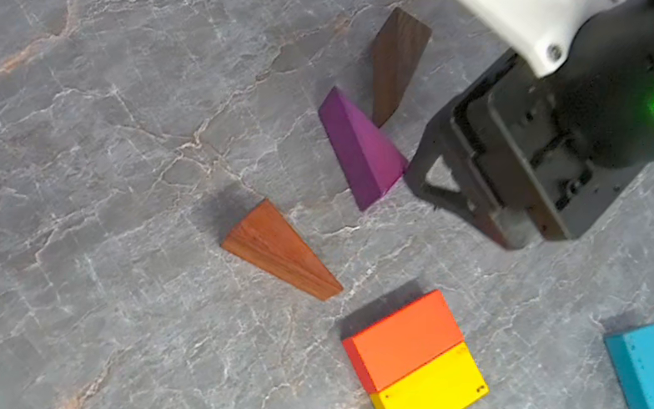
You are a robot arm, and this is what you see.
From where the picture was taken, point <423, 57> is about 39.1 centimeters away.
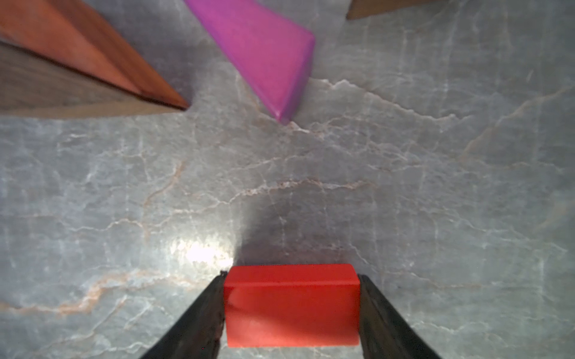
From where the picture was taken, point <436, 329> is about 10.3 centimeters away.
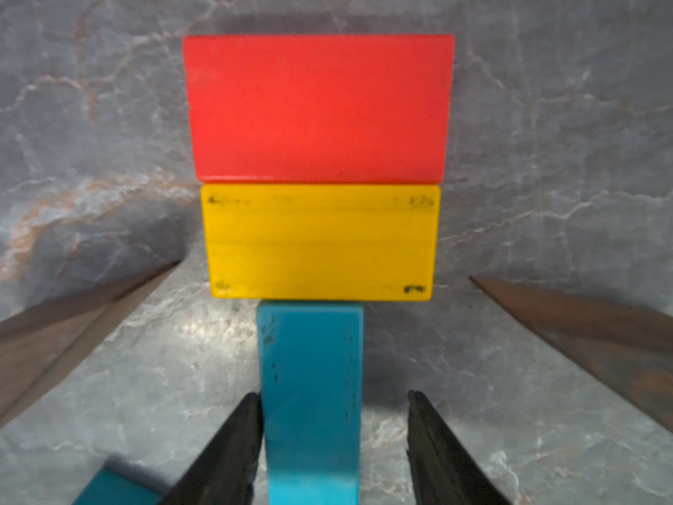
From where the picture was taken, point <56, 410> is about 10.2 centimeters away.
